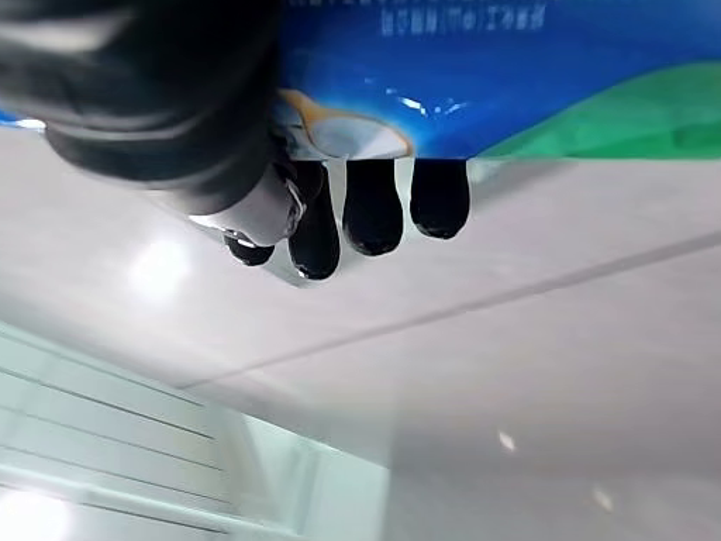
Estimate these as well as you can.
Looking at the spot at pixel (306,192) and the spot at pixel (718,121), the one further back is the spot at pixel (306,192).
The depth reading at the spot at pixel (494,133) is 8.1 centimetres.
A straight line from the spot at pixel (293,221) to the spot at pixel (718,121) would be 8.4 centimetres long.
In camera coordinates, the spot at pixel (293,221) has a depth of 11.3 centimetres.
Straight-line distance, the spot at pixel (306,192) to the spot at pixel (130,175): 6.0 centimetres.
